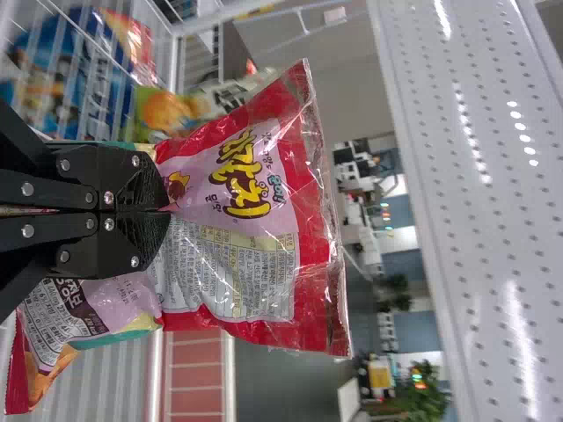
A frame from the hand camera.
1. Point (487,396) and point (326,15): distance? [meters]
1.842
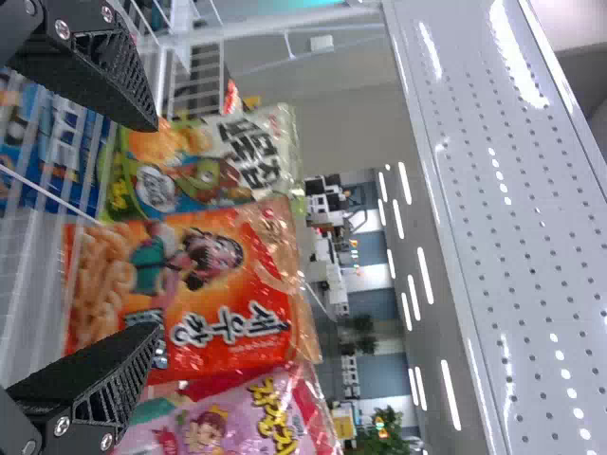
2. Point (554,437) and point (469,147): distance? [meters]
0.287
